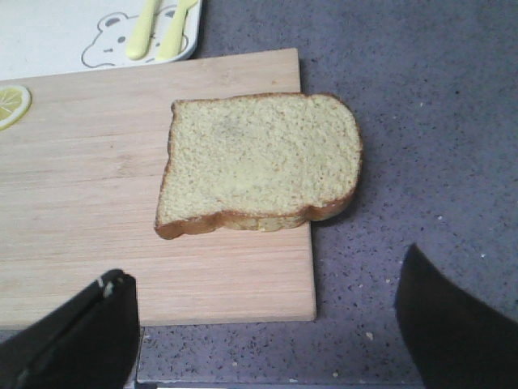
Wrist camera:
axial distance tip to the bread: 0.169 m
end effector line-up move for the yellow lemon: left: 0.231 m / up: 0.016 m
